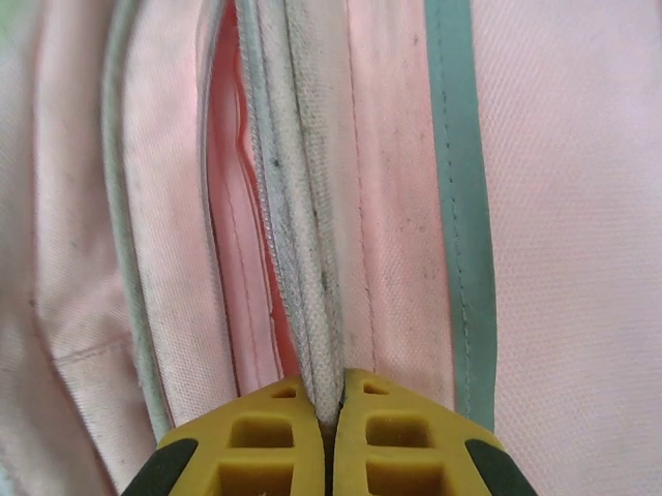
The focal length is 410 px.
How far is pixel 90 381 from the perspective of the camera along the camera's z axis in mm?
137

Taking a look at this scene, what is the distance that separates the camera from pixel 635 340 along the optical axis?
0.427 ft

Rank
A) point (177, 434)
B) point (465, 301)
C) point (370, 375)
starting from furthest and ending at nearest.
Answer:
point (465, 301), point (370, 375), point (177, 434)

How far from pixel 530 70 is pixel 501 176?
0.121 ft

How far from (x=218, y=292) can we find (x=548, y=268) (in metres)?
0.10

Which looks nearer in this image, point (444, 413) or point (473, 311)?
point (444, 413)

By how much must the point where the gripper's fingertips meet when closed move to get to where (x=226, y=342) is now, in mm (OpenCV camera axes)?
(-33, -3, 34)

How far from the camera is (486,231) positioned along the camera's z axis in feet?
0.41

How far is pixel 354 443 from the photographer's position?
6.2 centimetres

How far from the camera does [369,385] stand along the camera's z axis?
0.268 feet

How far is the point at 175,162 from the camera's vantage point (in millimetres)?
134

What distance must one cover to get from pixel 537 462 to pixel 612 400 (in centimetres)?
3.3

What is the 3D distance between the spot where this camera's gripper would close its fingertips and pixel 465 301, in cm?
5.2

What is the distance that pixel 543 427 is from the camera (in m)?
0.12

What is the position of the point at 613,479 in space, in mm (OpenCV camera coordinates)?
(87, 72, 124)

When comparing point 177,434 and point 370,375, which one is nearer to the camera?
point 177,434

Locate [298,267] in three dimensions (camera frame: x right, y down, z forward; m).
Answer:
(-0.006, 0.004, 0.082)

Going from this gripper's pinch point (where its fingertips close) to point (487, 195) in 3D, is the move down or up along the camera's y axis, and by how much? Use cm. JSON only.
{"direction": "up", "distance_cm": 4.9}

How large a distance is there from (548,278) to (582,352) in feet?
0.09

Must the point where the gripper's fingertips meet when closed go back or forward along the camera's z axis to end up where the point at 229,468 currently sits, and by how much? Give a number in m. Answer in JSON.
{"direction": "back", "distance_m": 0.035}

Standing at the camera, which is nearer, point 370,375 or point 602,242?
point 370,375

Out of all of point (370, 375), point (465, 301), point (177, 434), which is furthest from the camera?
point (465, 301)

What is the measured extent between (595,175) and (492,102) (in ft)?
0.14

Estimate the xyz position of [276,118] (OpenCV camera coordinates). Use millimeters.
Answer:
(-10, -25, 79)

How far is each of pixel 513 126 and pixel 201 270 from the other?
10.9 cm

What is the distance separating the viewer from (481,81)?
126 millimetres

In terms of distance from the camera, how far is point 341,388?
0.08m
